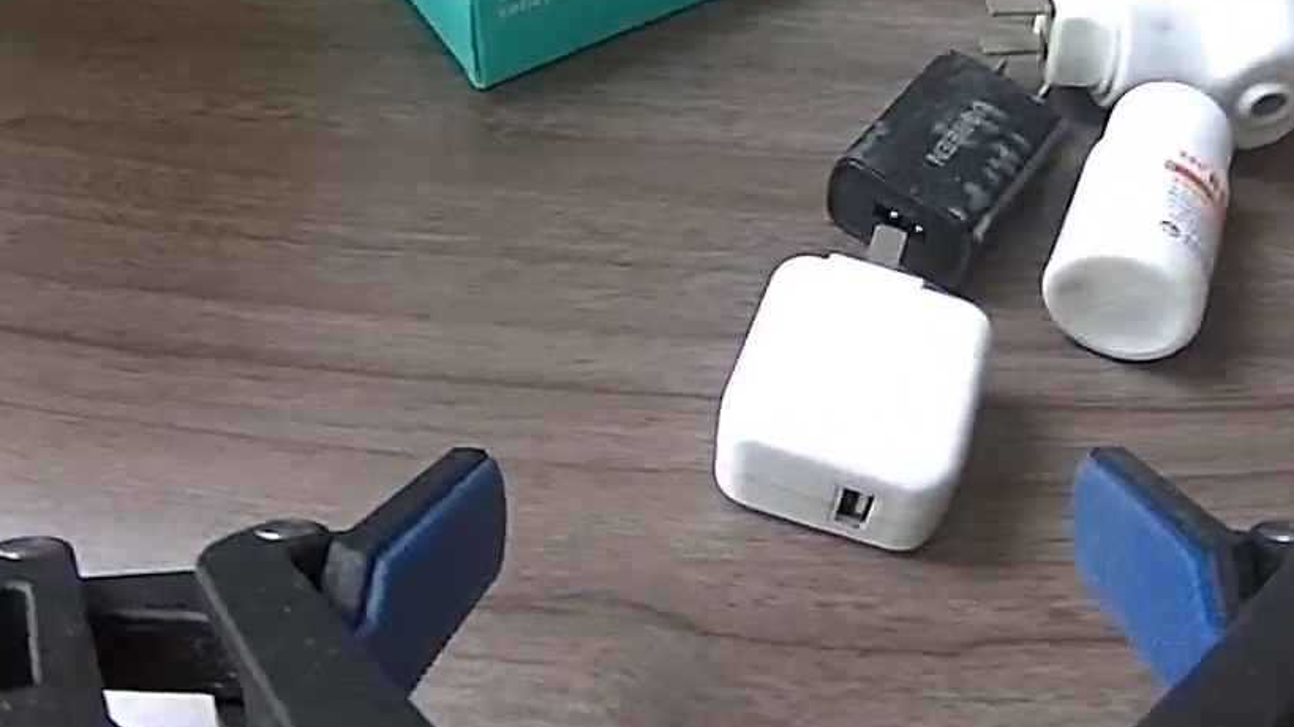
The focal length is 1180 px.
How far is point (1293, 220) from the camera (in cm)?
26.9
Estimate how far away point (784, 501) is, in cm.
20.1
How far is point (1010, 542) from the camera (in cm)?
20.7
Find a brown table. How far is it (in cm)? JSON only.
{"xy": [165, 258], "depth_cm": 22.9}
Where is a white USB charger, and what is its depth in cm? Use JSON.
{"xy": [852, 422], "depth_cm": 19.0}
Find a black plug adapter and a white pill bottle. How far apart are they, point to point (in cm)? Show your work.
Black plug adapter: pixel (950, 163), depth ≈ 24.1 cm
White pill bottle: pixel (1144, 226), depth ≈ 22.0 cm
Offset across the image ≈ 3.7 cm
Depth offset = 24.1 − 22.0 = 2.1 cm
Distance = √(offset across the image² + depth offset²) = √(3.7² + 2.1²) = 4.3 cm
